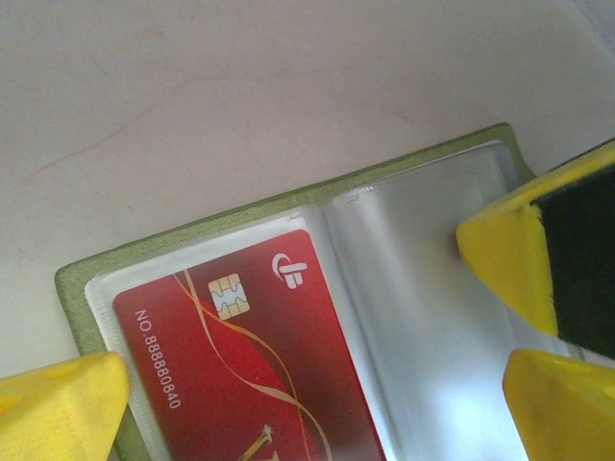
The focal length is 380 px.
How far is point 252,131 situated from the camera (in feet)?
0.397

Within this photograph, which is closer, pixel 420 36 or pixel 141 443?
pixel 141 443

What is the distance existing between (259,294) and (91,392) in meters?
0.044

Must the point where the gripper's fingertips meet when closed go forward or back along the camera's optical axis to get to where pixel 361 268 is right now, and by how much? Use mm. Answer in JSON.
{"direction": "forward", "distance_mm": 30}

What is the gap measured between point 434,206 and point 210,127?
0.080 metres

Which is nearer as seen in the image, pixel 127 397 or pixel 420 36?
pixel 127 397

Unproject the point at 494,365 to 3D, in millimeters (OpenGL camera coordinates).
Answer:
(67, -49, -134)

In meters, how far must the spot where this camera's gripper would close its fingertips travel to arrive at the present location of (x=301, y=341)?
0.013

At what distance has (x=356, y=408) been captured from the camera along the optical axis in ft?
0.364

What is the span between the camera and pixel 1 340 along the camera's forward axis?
0.101m

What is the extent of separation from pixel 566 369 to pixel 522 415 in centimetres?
1.7

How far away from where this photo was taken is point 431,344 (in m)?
0.129

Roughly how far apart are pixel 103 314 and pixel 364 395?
0.259 feet

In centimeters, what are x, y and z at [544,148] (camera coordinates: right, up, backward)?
(9.5, 3.3, -15.1)

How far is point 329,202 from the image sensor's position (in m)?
0.124

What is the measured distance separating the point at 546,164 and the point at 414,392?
0.104 m

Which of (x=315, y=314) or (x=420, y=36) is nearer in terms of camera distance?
(x=315, y=314)

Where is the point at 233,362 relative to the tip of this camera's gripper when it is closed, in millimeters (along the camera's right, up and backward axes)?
(-21, 0, -6)

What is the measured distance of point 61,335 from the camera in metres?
0.105

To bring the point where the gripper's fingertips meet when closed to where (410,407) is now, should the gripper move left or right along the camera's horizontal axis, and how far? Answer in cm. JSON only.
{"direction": "right", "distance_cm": 3.2}

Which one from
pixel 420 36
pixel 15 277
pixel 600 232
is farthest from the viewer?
pixel 420 36

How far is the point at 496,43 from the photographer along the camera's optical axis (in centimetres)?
14.7

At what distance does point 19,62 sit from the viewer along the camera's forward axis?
0.105 metres

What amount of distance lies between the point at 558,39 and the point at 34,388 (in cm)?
20.9

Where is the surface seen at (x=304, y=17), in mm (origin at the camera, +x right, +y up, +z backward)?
(-1, 72, -127)

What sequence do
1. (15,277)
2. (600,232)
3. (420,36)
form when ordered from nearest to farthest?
(600,232)
(15,277)
(420,36)

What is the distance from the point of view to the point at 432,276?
5.15 inches
